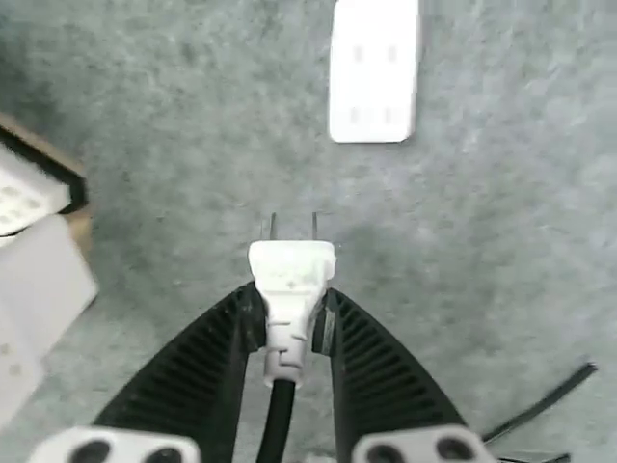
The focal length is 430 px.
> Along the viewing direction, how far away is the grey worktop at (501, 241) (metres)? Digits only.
0.208
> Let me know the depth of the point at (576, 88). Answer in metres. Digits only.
0.176
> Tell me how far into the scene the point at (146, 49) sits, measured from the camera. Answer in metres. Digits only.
0.173
